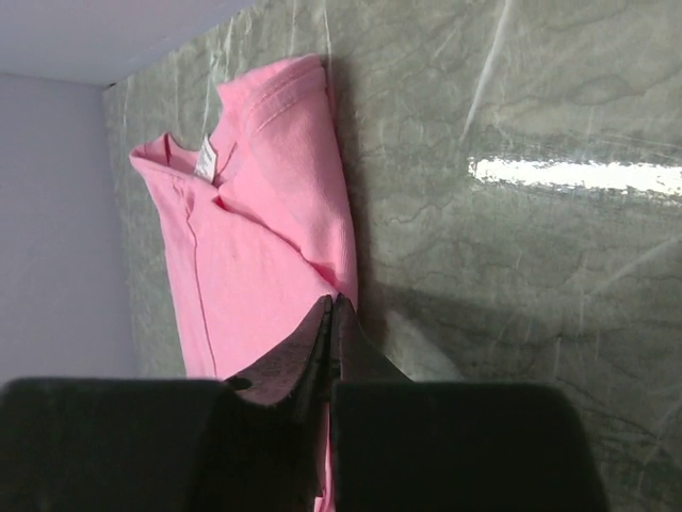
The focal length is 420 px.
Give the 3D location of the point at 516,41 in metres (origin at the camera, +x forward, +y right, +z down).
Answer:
(0.102, 0.041, -0.052)

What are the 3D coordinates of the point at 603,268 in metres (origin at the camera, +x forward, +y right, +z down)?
(0.093, 0.057, 0.003)

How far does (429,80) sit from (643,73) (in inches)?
2.23

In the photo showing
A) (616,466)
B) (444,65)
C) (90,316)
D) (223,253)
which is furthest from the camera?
(90,316)

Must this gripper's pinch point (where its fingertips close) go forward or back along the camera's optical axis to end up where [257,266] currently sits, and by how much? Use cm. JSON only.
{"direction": "forward", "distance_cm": 6.6}

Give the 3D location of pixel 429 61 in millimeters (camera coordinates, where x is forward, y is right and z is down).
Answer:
(123, 24, -57)

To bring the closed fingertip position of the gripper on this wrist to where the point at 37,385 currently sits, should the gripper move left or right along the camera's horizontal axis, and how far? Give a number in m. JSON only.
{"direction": "left", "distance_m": 0.020}

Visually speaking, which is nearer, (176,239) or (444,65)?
(444,65)

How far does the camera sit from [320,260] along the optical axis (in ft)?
0.545

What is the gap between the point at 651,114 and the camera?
82 millimetres

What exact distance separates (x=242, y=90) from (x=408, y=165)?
0.106 meters

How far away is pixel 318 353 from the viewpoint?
0.094 meters

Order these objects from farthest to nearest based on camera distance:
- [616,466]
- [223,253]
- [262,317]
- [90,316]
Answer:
1. [90,316]
2. [223,253]
3. [262,317]
4. [616,466]

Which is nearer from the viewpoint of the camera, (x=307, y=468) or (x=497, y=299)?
(x=307, y=468)

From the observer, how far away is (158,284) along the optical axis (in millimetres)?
457

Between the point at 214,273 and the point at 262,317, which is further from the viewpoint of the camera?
the point at 214,273

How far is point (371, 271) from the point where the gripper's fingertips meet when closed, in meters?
0.021

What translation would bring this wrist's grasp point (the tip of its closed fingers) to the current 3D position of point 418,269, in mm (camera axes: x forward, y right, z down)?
(-10, 28, -13)

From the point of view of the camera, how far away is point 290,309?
19.7 centimetres

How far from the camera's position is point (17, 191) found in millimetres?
575

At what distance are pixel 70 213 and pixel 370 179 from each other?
2.061ft

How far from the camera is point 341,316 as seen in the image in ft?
0.398

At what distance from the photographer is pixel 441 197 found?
0.418 feet

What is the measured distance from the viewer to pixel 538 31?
0.097 metres

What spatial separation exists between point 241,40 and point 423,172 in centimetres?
14.5

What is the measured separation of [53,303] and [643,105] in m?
0.750

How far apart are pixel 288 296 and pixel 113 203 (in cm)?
57.1
